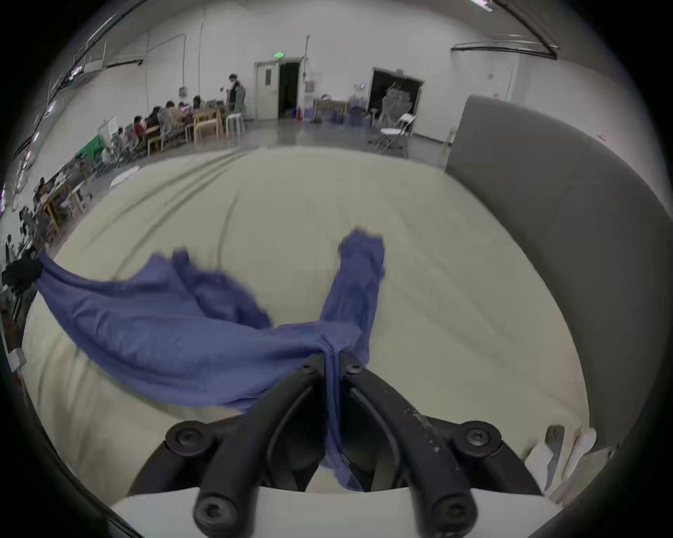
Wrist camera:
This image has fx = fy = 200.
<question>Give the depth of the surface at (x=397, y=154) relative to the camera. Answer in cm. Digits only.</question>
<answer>293.6</answer>
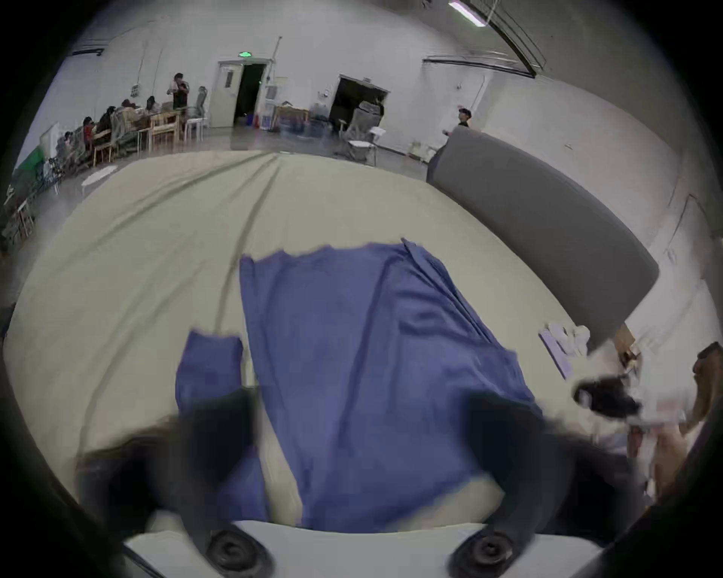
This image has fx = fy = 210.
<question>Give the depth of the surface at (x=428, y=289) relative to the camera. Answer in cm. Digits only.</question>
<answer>41.3</answer>
